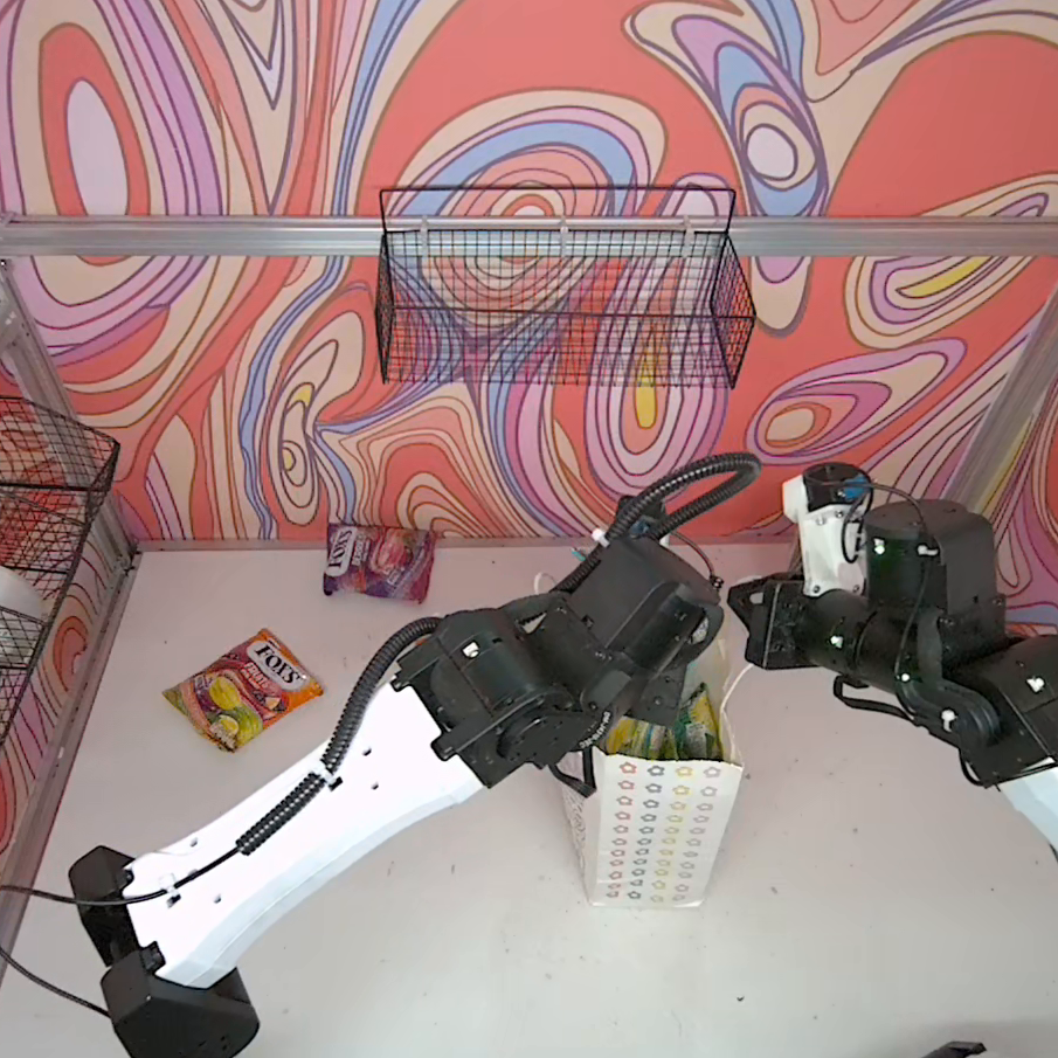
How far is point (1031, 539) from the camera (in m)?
1.087
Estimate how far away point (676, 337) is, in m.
1.047
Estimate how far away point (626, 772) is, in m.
0.711
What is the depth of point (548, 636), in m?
0.481
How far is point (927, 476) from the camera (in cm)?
121.3
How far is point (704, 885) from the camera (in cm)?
86.2
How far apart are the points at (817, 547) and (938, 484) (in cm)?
74.2
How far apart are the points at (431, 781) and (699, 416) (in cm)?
84.6
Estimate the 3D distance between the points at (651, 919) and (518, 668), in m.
0.541
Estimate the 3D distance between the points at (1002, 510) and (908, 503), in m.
0.738
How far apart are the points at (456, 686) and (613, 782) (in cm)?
33.0
